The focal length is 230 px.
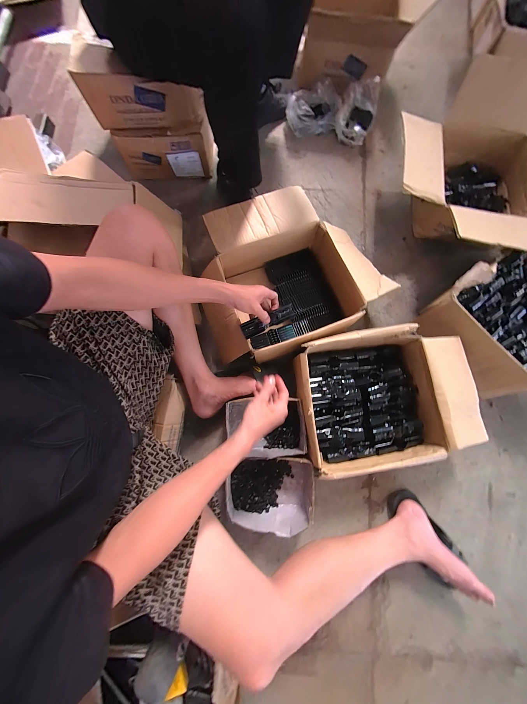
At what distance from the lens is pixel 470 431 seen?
1.764 ft

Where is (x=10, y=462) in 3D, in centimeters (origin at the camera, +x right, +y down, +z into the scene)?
(-24.7, 10.8, 22.3)

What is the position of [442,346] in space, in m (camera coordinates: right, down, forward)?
(0.459, -0.013, 0.586)

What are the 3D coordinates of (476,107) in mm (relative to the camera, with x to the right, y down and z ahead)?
(675, -776, 726)

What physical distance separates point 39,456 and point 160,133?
0.905 metres

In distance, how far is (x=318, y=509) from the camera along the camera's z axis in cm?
60.0

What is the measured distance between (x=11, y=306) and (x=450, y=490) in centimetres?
97.2

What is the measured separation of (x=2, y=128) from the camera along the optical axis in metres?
0.690

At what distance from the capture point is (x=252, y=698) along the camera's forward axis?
1.798ft

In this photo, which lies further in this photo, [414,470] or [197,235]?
[197,235]

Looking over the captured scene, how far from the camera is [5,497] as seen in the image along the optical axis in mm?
213

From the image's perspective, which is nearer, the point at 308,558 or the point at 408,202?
the point at 308,558

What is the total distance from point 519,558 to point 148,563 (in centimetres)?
90.0

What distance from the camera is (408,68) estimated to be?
3.050ft

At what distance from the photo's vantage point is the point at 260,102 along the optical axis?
78.2cm

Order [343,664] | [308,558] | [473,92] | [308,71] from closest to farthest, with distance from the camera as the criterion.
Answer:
[308,558] < [343,664] < [473,92] < [308,71]

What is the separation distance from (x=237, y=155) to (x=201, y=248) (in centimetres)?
31.8

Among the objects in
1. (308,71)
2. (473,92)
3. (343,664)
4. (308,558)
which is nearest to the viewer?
(308,558)

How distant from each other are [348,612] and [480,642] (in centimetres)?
32.4

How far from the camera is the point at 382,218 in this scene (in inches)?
31.51

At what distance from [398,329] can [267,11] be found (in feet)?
2.437

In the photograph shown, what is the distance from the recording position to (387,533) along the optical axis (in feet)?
1.731

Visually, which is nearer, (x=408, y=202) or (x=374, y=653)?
(x=374, y=653)
